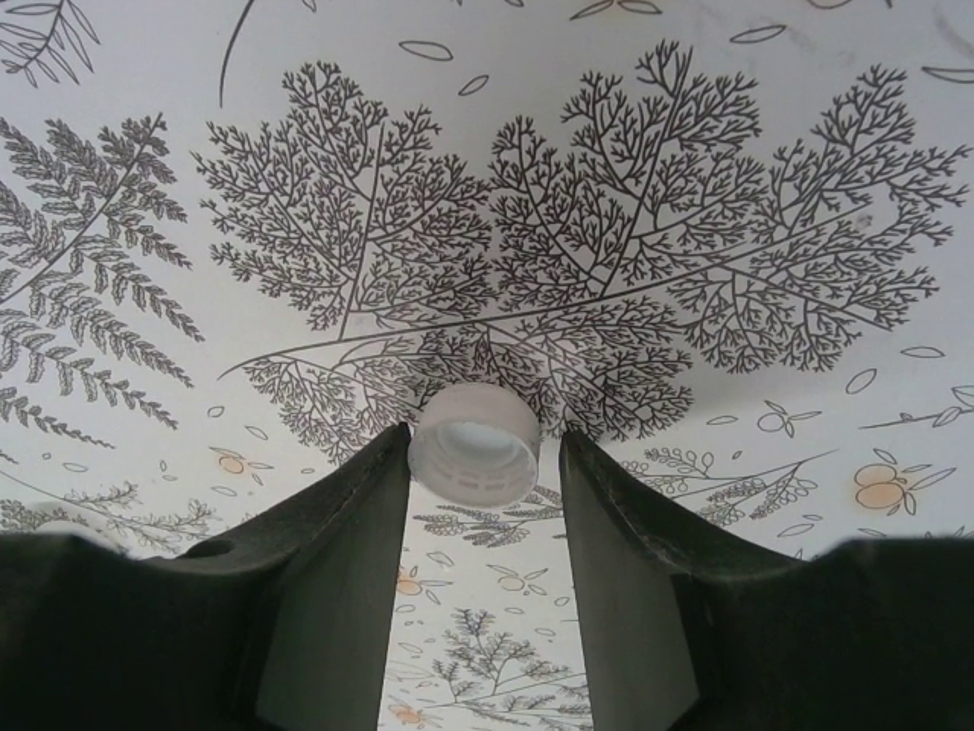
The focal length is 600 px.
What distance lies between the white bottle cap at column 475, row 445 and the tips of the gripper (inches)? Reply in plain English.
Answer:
roughly 0.1 in
